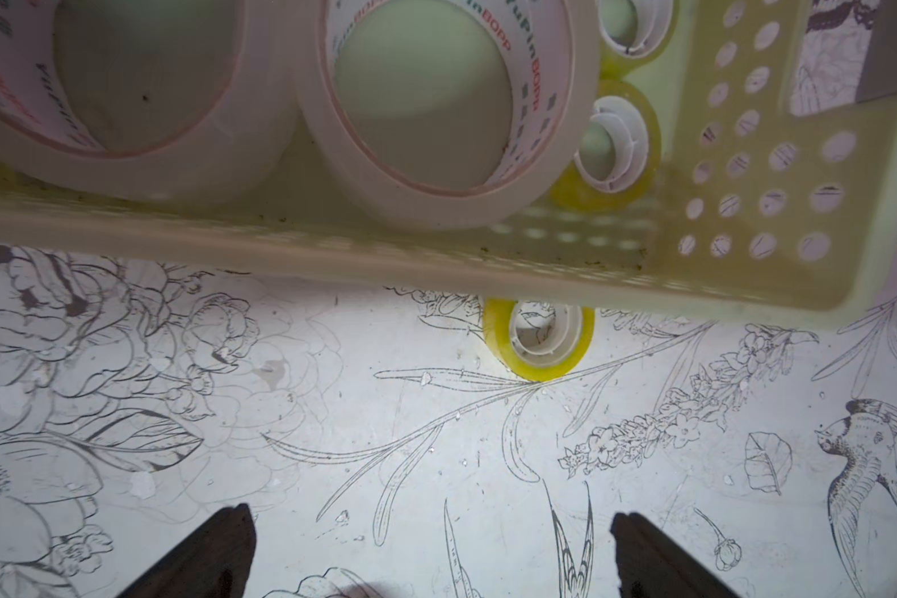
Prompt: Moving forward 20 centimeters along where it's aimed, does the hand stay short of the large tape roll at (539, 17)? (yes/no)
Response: No

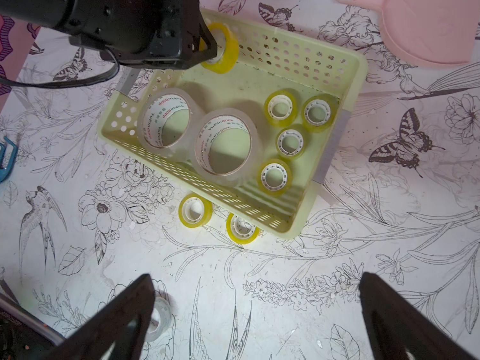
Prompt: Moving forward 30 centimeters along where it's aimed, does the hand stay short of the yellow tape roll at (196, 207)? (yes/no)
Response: No

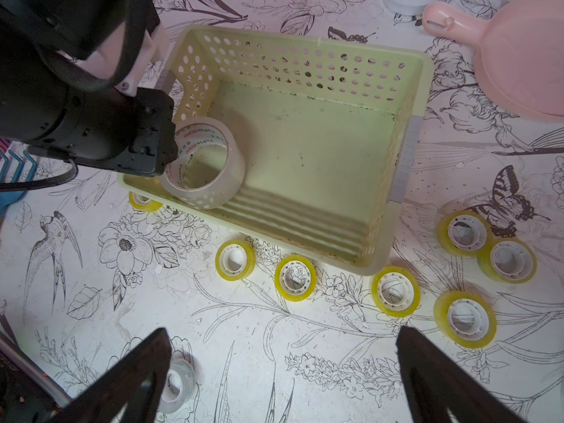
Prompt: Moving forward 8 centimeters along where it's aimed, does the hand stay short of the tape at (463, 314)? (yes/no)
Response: Yes

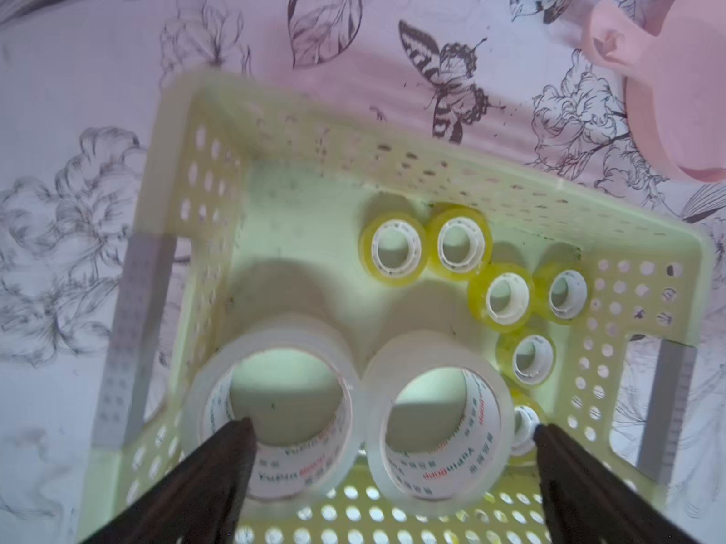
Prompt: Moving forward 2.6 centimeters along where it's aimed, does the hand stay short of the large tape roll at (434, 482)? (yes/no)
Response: Yes

